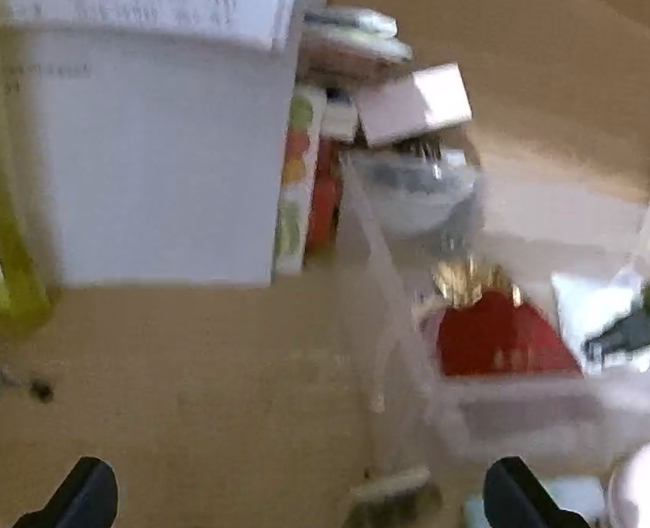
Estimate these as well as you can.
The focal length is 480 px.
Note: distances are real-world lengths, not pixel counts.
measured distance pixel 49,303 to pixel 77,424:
80 millimeters
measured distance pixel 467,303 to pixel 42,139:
215 millimeters
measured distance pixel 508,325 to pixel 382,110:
149 millimeters
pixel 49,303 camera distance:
225 millimeters
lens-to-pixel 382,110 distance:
277 millimeters
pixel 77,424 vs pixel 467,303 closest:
pixel 77,424
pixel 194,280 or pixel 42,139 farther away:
pixel 194,280
